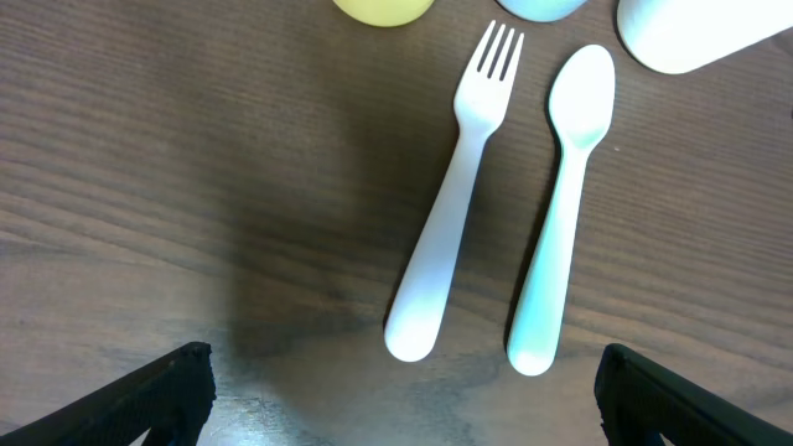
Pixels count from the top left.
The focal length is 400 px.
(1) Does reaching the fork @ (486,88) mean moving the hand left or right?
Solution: Right
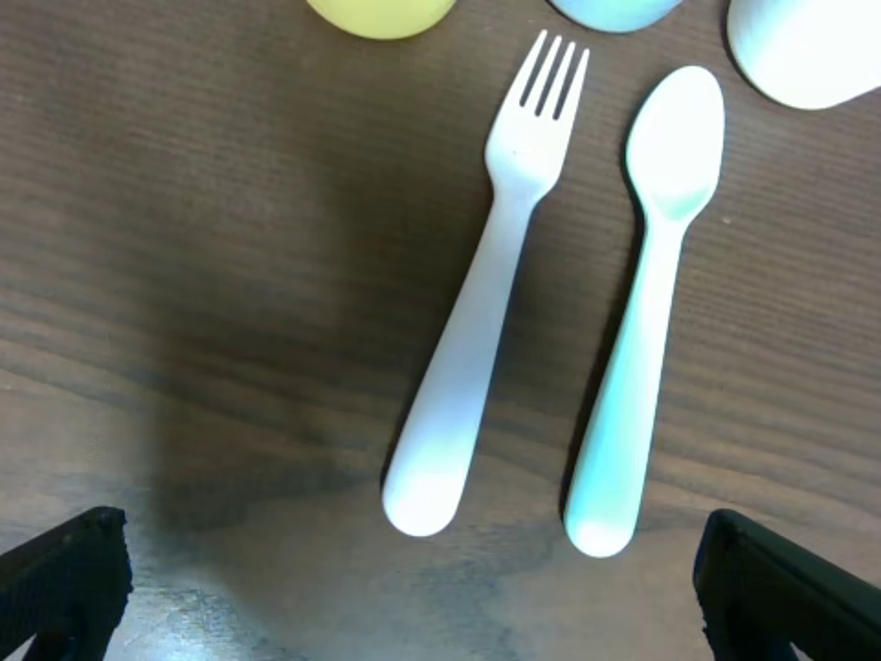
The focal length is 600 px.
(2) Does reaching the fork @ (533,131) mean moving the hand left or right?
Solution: Right
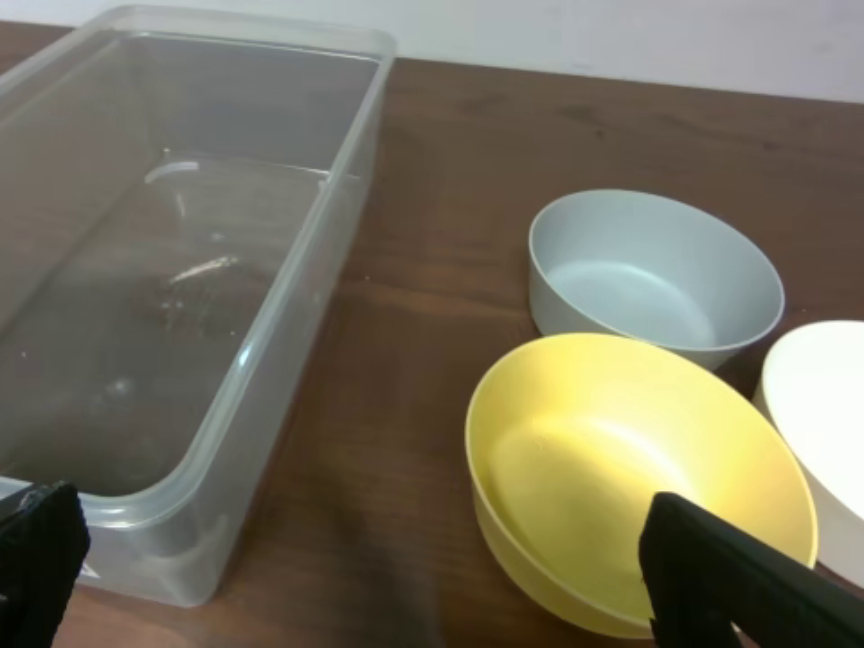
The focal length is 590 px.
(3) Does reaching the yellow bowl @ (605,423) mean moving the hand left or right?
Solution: Right
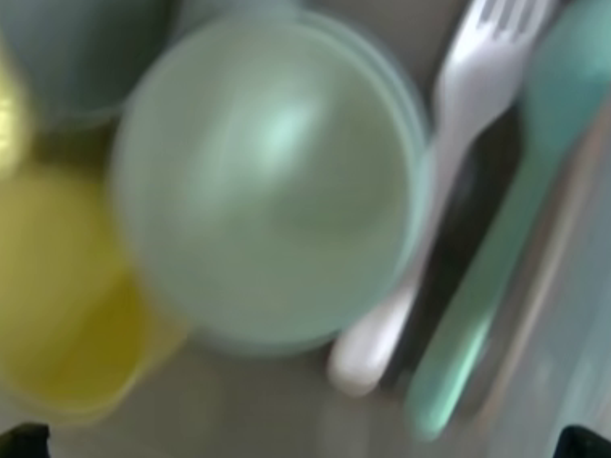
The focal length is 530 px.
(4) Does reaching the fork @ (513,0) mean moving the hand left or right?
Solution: Right
